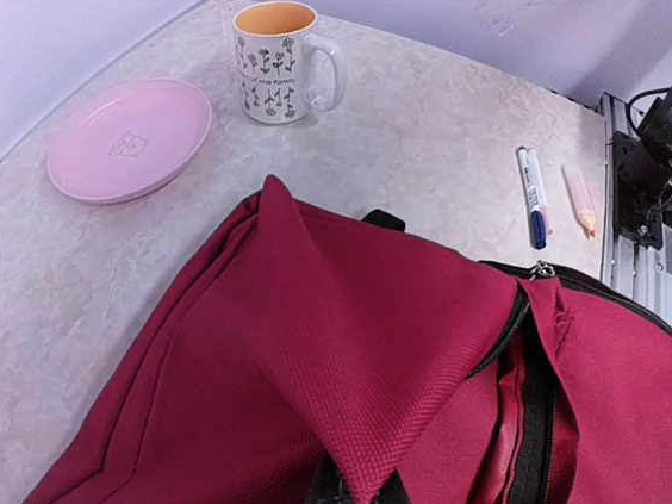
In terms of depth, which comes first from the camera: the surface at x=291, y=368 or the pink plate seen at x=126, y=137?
surface at x=291, y=368
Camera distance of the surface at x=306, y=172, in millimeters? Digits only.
423
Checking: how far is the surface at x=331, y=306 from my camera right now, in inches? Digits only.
4.9
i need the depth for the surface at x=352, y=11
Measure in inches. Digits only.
26.3
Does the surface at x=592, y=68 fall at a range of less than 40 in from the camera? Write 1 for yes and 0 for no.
1
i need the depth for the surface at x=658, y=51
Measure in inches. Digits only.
18.4
